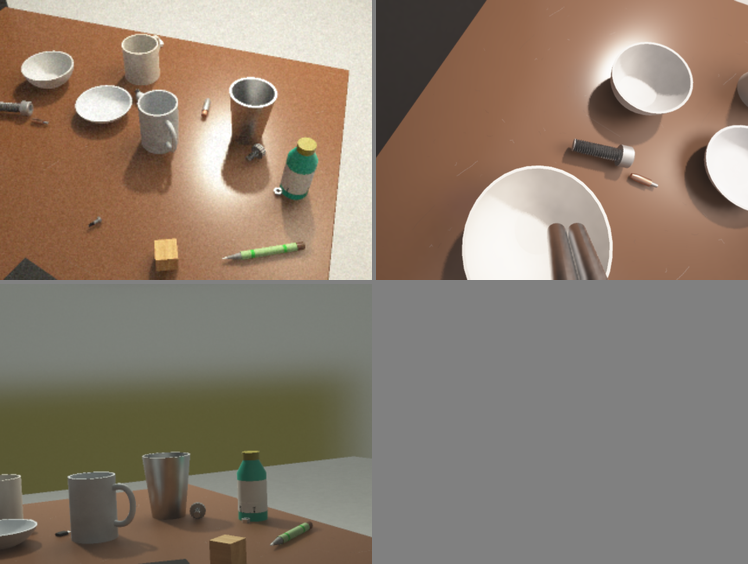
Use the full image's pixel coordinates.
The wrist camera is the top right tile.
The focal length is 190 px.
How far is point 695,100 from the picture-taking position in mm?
345

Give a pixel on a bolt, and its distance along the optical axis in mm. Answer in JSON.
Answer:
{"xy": [612, 153], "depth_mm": 277}

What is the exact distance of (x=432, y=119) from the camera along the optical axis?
27.7cm

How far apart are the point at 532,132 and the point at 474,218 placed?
0.470 ft

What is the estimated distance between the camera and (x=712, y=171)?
1.023ft

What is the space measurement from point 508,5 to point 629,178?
1.209ft

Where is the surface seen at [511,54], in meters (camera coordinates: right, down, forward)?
(-0.089, -0.148, 0.324)

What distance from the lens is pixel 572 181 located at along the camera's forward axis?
231 millimetres

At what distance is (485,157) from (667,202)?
269 millimetres

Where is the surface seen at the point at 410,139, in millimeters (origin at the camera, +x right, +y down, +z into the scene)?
(-231, -1, 265)

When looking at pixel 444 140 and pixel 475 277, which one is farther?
pixel 444 140

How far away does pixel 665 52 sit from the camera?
312 millimetres

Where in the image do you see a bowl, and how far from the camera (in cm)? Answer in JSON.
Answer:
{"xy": [524, 221], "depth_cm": 25.7}

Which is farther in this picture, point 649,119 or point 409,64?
point 649,119

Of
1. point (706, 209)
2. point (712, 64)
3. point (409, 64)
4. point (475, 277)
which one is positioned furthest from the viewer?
point (712, 64)

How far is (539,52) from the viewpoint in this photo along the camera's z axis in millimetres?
332

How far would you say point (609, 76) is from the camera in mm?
336

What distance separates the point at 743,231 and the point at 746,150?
11.6 cm

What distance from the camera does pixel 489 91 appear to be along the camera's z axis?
30.1 cm

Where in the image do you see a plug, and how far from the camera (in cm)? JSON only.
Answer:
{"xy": [642, 180], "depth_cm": 28.7}
